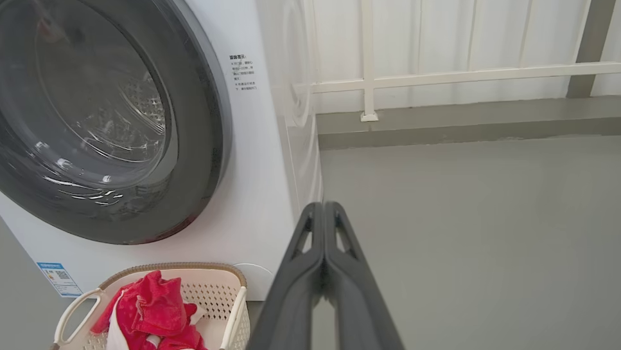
> Find the white railing. Give the pixel, then the depth in centimeters.
482,74, 132.6 cm
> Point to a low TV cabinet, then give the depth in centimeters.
Low TV cabinet not found.
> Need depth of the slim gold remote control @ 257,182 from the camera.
No slim gold remote control visible.
